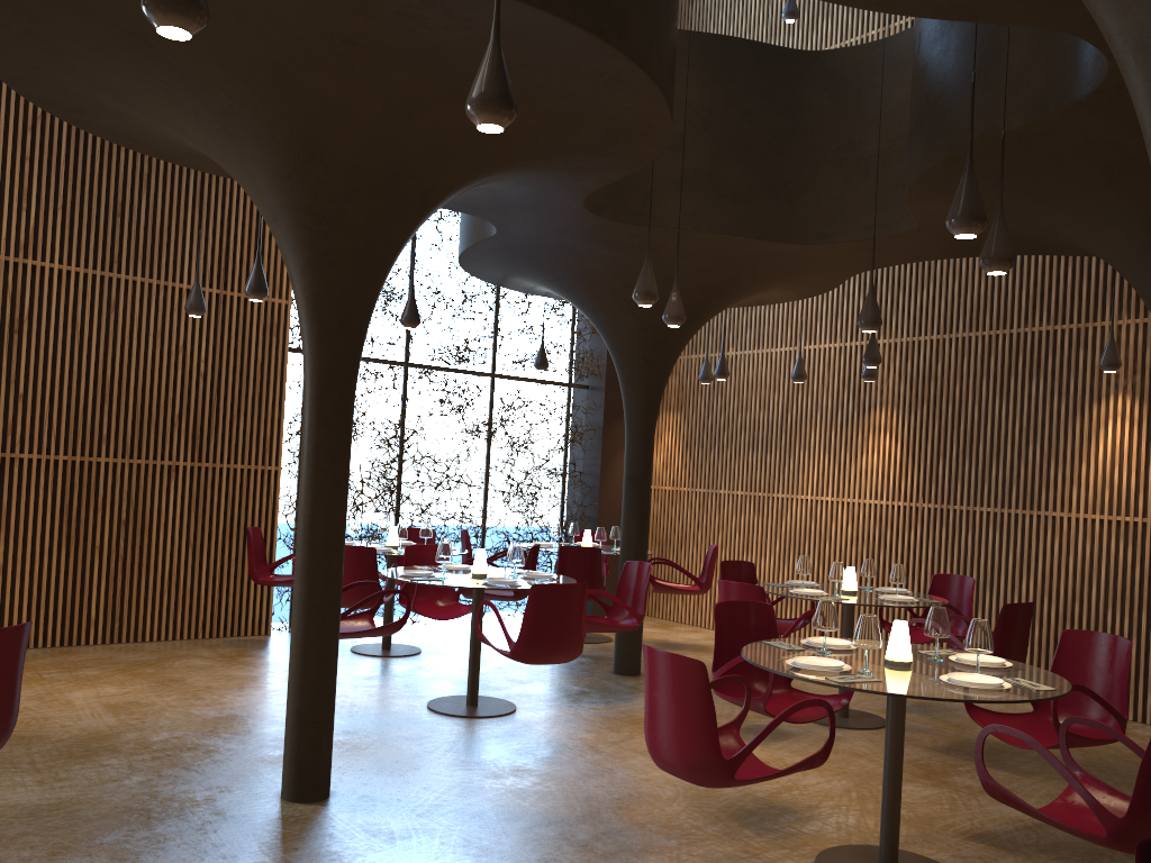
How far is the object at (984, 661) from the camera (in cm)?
552.9
